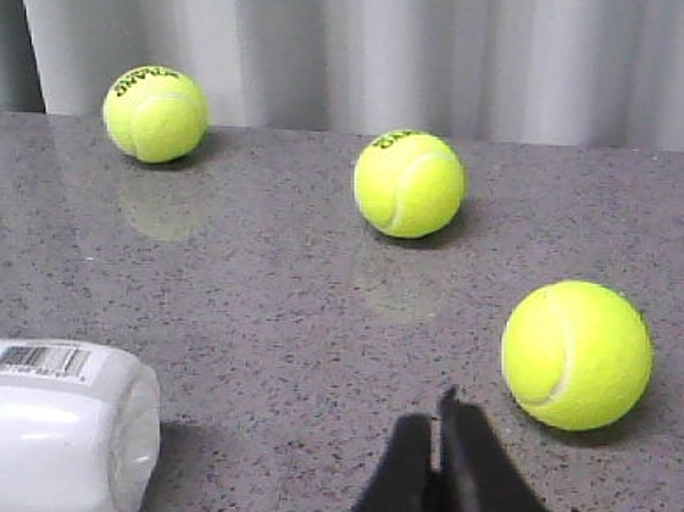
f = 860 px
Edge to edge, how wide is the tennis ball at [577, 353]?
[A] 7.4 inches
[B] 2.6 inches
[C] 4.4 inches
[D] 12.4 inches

[B]

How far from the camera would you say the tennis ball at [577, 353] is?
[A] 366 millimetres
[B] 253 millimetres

[A]

